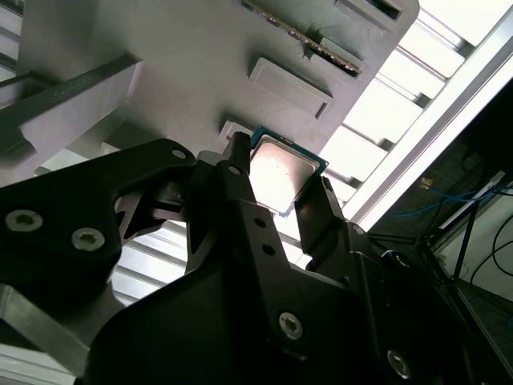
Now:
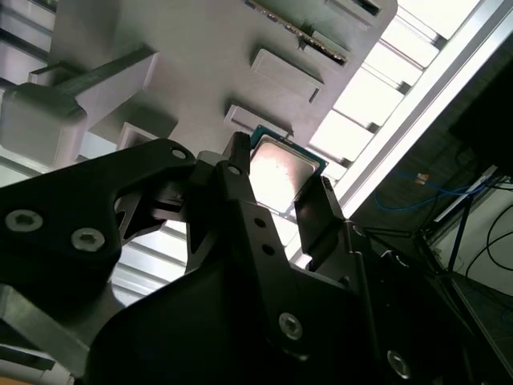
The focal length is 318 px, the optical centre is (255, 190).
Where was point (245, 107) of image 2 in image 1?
[242, 123]
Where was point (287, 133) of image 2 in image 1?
hidden
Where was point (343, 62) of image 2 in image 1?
[356, 73]
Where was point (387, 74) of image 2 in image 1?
[404, 85]
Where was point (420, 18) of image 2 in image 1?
[444, 21]
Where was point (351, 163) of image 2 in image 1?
[361, 183]
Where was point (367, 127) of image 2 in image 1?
[379, 144]
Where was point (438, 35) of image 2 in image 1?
[463, 41]
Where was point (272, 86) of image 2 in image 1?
[273, 99]
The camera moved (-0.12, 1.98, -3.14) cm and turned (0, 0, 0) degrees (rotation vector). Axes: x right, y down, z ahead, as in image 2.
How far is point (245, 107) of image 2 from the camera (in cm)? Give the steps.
In image 1: (242, 123)
Lens distortion: small
Without the rotation = (242, 123) rotated by (0, 0, 0) degrees = (242, 123)
Shift in y = 123 - 107 = 16 px
Pixels from centre = 123 - 190 = -67 px
Depth = (focal length * move down - pixels from centre * move ahead) / shift = (318 * 1.98 - (-67) * (-3.14)) / 16 = (629.64 - 210.38) / 16 = 419.26 / 16 = 26.2 cm
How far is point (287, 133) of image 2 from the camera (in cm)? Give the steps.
In image 1: hidden, so can't triangulate
Estimated depth ~ 26.5 cm
